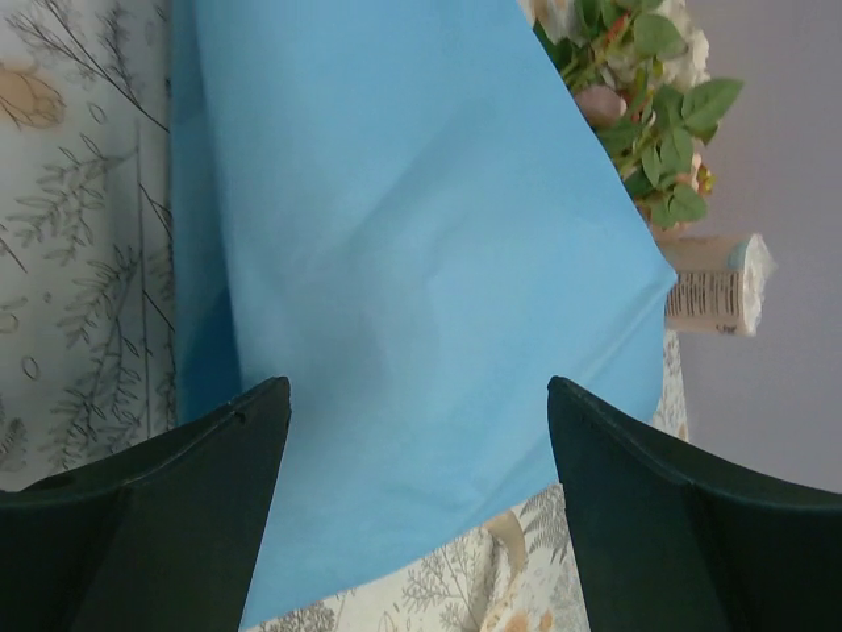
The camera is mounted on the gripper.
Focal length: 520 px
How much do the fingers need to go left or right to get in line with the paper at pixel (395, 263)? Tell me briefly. About 0.8 cm to the left, I think.
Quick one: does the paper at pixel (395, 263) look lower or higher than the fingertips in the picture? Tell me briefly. In the picture, the paper at pixel (395, 263) appears higher than the fingertips.
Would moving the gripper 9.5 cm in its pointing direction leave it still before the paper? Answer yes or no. no
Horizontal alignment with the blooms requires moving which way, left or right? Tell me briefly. Right, that's it.
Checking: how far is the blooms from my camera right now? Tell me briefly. Somewhere near 41.9 cm.
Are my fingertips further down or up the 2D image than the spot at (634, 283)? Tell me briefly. The fingertips are further down in the 2D image.
